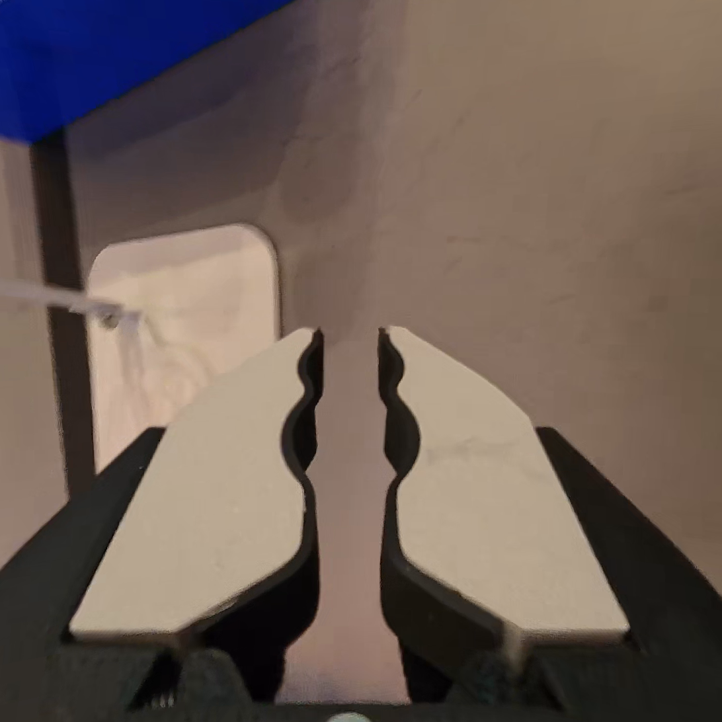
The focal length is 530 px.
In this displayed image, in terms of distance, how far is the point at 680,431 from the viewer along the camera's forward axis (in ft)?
0.690

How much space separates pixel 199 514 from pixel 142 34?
1.030ft

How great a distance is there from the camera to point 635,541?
0.073m

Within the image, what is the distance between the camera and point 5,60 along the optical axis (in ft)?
0.973

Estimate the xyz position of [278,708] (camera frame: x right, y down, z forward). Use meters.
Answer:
(-0.008, 0.034, 0.050)

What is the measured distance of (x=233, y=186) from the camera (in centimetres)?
31.7

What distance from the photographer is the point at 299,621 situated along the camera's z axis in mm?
74

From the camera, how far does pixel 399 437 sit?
0.102 meters

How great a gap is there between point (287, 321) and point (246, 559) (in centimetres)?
23.9

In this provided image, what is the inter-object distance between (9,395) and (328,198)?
342 mm

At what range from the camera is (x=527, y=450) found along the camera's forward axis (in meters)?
0.089

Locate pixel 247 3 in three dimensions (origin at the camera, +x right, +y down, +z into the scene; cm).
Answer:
(-6.0, -18.7, 28.7)

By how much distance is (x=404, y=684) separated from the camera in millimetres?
273

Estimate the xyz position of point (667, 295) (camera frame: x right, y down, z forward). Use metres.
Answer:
(0.120, -0.025, 0.212)

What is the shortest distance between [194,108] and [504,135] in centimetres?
19.6

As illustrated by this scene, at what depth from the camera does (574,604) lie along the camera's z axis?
0.212 feet
